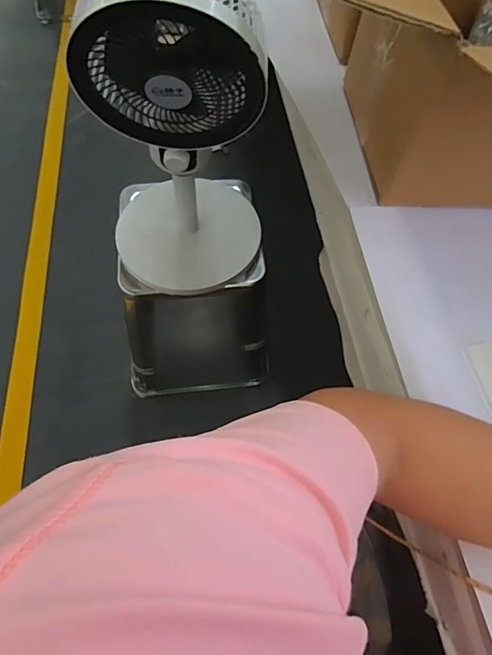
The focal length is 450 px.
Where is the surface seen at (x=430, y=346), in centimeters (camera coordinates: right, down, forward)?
(17.7, 1.8, 43.6)

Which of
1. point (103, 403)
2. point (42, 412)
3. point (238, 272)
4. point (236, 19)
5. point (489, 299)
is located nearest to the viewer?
point (236, 19)

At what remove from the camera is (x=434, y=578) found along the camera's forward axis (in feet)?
1.309

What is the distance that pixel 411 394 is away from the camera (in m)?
0.423

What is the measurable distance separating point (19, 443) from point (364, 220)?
995 millimetres

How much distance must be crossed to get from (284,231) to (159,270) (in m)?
0.944

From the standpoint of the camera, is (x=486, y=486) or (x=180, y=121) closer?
(x=486, y=486)

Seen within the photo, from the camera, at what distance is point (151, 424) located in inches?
46.75

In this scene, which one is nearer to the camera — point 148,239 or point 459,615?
point 459,615

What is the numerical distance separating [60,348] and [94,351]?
0.337 feet

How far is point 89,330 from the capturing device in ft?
4.333

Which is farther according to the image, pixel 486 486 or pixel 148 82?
pixel 148 82

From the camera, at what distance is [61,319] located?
1.266m

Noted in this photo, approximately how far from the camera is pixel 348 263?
53.9 cm

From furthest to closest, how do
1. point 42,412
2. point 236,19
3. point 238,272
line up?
1. point 42,412
2. point 238,272
3. point 236,19

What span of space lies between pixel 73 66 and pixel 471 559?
1.935 ft

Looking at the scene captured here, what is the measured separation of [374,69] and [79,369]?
1.066 meters

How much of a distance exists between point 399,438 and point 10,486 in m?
1.007

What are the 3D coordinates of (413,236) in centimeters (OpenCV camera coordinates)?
(18.9, -10.4, 50.1)

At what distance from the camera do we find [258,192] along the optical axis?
164.5 centimetres

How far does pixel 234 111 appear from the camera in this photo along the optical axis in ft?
1.698

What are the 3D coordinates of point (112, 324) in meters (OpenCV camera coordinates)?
(-0.411, -0.012, 1.373)

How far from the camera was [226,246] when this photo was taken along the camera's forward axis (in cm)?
85.0
